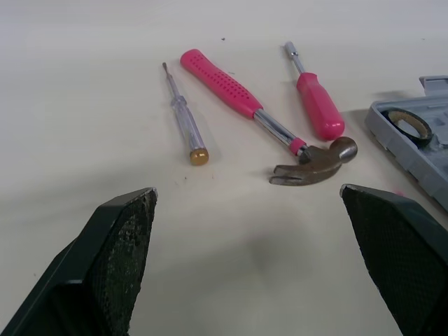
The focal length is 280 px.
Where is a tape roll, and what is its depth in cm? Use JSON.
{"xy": [394, 115], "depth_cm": 23.9}
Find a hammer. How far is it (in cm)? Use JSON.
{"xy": [319, 164], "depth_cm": 18.3}
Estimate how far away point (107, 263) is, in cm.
6.2
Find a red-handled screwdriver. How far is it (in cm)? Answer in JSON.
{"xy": [327, 120], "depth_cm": 21.2}
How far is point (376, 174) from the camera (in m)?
0.212
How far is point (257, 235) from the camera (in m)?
0.156
